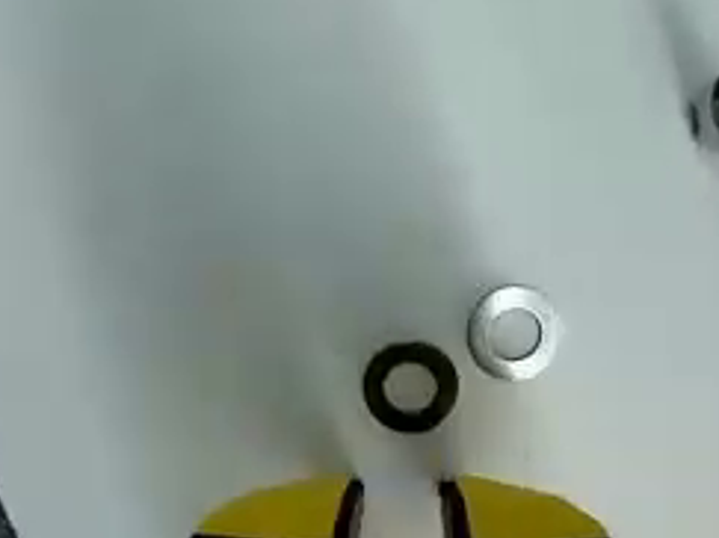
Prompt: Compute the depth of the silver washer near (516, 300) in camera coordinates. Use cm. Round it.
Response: 12 centimeters

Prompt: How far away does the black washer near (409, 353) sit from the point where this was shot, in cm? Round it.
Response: 12 centimeters

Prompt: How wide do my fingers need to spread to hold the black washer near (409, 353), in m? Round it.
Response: 0.02 meters

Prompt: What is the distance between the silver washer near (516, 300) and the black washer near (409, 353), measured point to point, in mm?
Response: 25 millimeters

